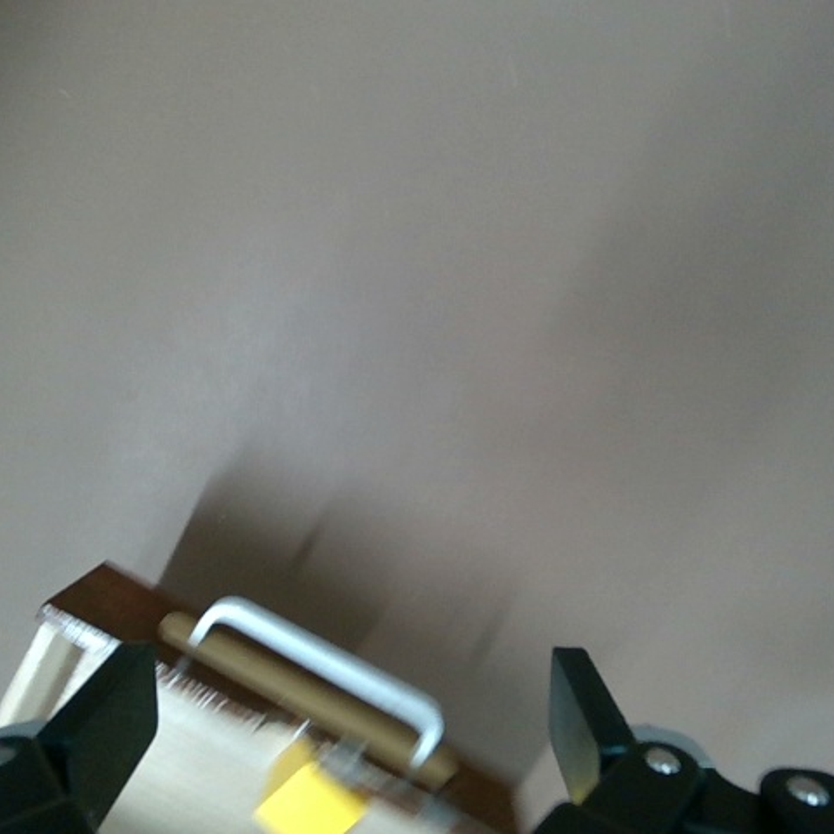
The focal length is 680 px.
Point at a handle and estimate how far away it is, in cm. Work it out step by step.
Location: (322, 657)
Opposite edges: (205, 613), (438, 741)
Apparent size = sqrt((438 - 205)^2 + (741 - 613)^2) = 266 px
Physical size ≈ 16.2 cm
Depth = focal length * physical size / apparent size = 680 * 16.2 / 266 = 41.4 cm
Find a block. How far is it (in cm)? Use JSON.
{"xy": [308, 803], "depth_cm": 41.9}
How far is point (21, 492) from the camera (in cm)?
56.0
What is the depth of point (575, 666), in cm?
13.5
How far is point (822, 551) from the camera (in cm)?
53.1
